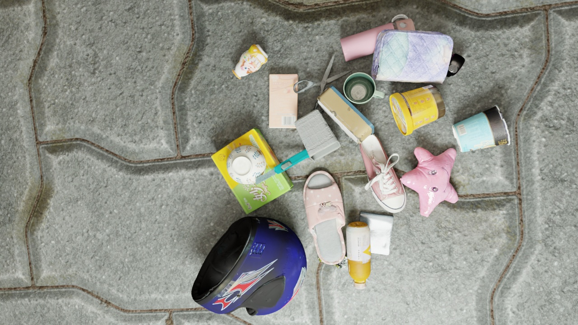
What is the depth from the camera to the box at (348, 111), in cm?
113.8
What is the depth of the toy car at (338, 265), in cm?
122.8
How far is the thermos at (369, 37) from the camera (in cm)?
114.4
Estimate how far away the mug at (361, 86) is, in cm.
113.8
